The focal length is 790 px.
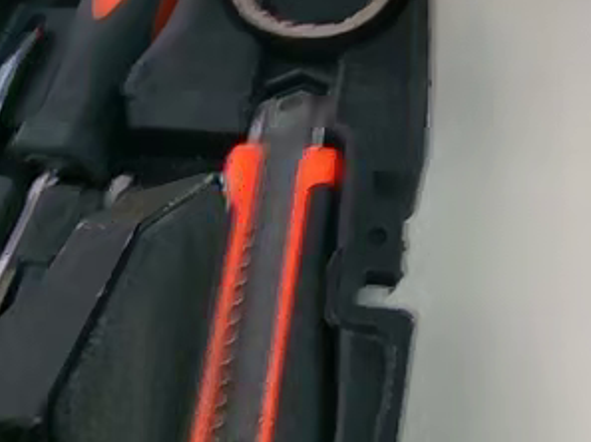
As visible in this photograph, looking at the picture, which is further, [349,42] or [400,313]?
[349,42]

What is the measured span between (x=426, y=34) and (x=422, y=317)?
74 millimetres

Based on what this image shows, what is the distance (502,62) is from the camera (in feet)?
0.740

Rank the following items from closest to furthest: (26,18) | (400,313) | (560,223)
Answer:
(400,313) → (560,223) → (26,18)

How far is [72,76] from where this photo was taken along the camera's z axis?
8.41 inches

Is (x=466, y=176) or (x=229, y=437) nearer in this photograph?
(x=229, y=437)

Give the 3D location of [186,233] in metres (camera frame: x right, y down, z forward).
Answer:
(-0.012, 0.001, 0.091)

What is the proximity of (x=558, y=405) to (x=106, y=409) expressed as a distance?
5.06 inches

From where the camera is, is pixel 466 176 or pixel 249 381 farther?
pixel 466 176

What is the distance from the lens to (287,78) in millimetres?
215

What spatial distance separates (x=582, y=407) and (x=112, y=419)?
13.0 cm

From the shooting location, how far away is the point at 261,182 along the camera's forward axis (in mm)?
198

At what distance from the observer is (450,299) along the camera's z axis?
0.191 m

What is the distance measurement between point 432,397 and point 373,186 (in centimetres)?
5.0

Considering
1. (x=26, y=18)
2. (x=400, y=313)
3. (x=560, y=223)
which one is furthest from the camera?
(x=26, y=18)

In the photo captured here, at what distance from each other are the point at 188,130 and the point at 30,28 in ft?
0.195

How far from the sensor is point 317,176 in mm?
194

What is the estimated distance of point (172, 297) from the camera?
0.087 meters

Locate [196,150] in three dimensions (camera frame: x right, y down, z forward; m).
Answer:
(-0.025, -0.019, 0.214)

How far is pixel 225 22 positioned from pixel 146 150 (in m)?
0.041

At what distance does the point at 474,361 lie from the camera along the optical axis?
182mm

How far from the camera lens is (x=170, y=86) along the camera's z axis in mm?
214

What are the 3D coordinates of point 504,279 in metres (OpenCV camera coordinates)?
(0.051, 0.015, 0.191)
